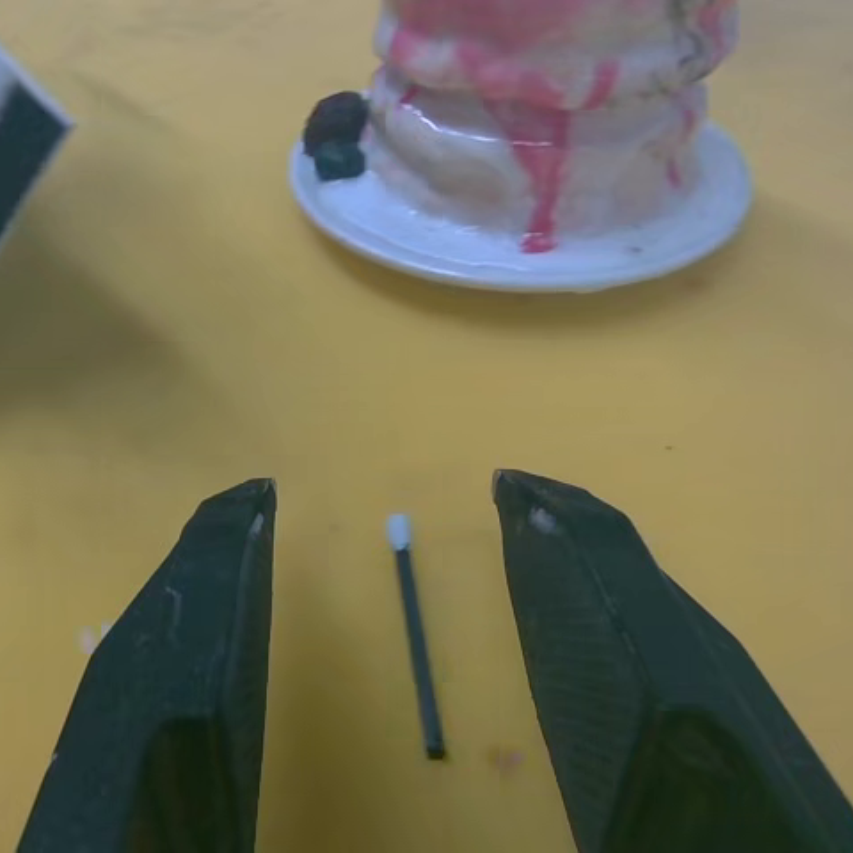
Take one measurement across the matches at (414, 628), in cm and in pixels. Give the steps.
True size ≈ 4.1 cm
Opposite edges: (397, 513), (435, 759)
Size in the image = sqrt((435 - 397)^2 + (759 - 513)^2) = 249 px
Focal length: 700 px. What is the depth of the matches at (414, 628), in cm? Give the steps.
Depth = focal length * true size / size in the image = 700 * 4.1 / 249 = 11.5 cm
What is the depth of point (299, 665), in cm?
10.6
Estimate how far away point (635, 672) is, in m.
0.062
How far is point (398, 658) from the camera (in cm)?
10.7
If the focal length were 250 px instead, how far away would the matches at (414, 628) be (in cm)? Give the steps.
Depth = focal length * true size / size in the image = 250 * 4.1 / 249 = 4.1 cm
